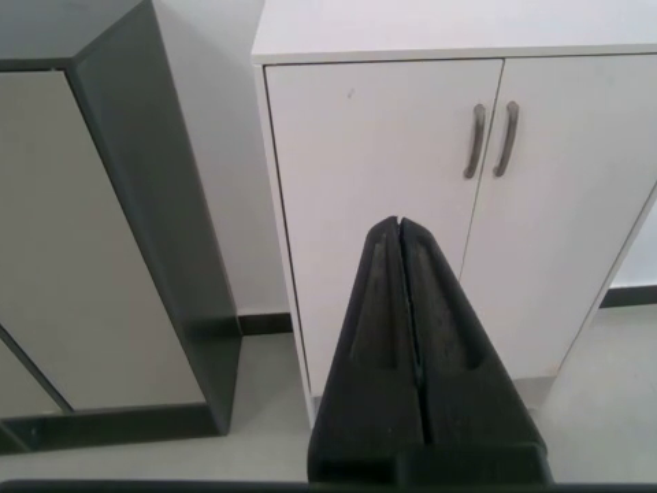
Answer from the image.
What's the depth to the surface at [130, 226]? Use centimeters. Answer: Approx. 58.2 cm.
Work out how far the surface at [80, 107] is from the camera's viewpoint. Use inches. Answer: Approx. 18.9 in.
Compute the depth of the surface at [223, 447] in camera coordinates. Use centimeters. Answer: Approx. 93.2 cm.
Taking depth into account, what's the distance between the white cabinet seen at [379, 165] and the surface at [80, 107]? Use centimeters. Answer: Approx. 32.4 cm.
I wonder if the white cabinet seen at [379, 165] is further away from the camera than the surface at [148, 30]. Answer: No.
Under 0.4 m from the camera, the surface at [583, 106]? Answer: No.
